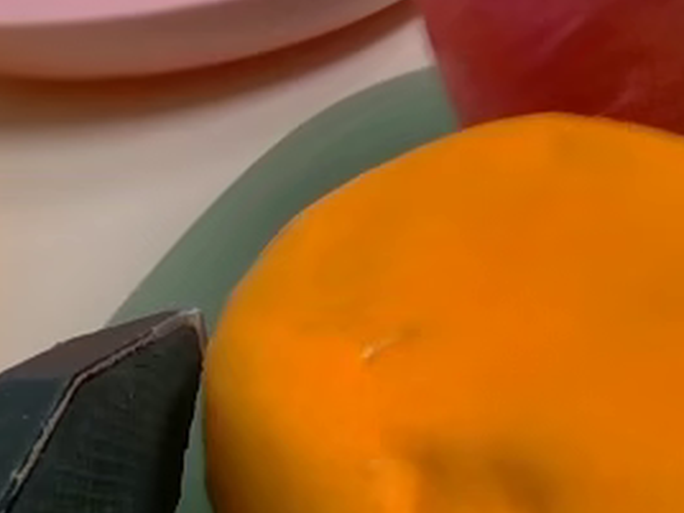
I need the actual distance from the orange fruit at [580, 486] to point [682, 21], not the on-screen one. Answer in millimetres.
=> Around 71 mm.
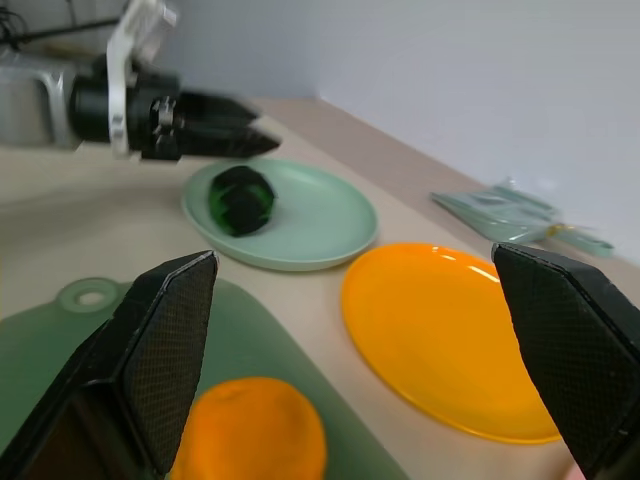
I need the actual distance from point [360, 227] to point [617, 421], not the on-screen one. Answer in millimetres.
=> Around 383 mm.
